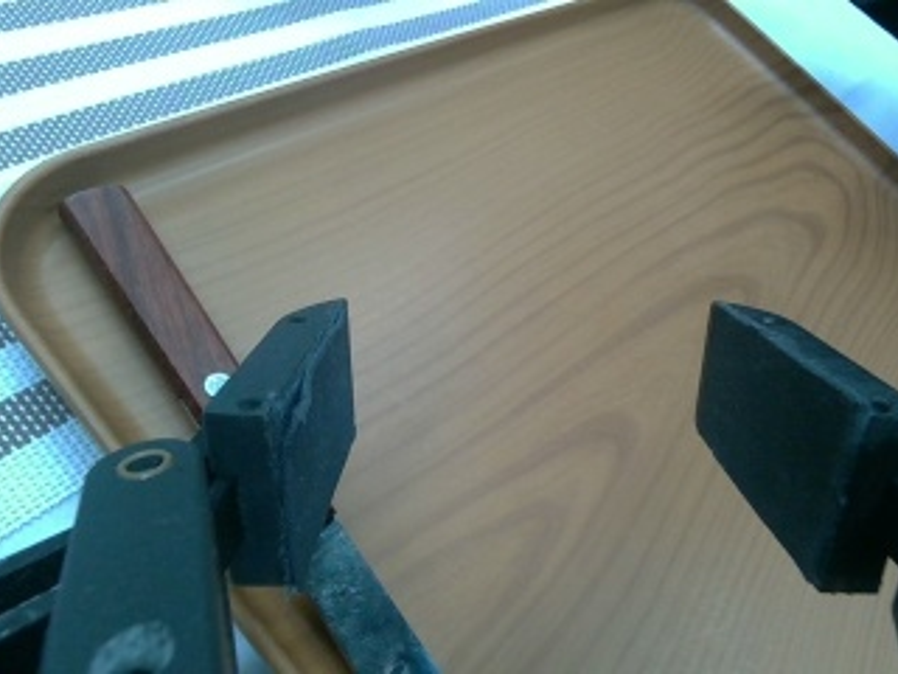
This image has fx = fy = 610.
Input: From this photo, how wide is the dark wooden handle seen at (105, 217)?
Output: Roughly 1.4 centimeters.
